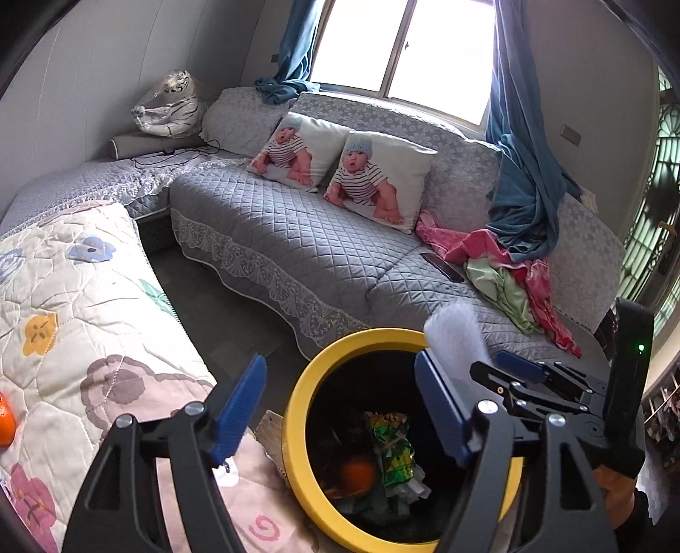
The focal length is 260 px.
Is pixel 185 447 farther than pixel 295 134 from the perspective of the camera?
No

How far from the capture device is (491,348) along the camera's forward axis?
0.51m

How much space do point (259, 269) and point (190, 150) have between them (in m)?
1.23

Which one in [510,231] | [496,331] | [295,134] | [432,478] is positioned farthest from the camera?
[295,134]

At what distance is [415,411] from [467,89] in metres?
1.72

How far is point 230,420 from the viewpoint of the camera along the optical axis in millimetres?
76

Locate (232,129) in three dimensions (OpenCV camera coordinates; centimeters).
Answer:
(-70.7, -104.5, 136.7)

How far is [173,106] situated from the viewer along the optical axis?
114.6 cm

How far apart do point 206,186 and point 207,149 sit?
2.807 feet

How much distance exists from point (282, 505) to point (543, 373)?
0.809 feet

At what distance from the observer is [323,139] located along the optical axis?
3.306 feet

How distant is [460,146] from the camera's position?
92.8cm

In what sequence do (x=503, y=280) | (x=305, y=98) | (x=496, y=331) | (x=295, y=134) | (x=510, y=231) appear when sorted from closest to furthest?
1. (x=496, y=331)
2. (x=503, y=280)
3. (x=510, y=231)
4. (x=295, y=134)
5. (x=305, y=98)

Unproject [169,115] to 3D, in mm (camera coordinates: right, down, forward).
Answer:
(-1138, -1160, 1167)

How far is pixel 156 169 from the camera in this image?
35.47 inches

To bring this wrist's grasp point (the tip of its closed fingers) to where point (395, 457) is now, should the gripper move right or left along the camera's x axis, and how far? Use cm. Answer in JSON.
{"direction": "right", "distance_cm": 7.4}

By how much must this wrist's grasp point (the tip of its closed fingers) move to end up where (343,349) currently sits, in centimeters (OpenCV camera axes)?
(0.3, 3.0, 14.6)

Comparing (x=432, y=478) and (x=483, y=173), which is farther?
(x=483, y=173)

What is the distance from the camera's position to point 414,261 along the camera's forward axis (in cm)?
71.8

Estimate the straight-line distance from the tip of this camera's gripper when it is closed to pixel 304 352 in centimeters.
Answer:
57.9

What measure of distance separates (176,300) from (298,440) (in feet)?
3.17

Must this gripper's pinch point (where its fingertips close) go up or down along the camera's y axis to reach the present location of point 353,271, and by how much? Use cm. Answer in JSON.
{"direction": "up", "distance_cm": 7.7}

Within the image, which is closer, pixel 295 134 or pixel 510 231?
pixel 510 231

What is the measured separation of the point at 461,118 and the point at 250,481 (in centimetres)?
178.4

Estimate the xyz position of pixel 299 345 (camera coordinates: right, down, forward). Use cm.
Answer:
(-11.0, 15.1, 69.3)

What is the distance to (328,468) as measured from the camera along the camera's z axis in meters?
0.30

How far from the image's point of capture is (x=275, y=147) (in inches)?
40.71
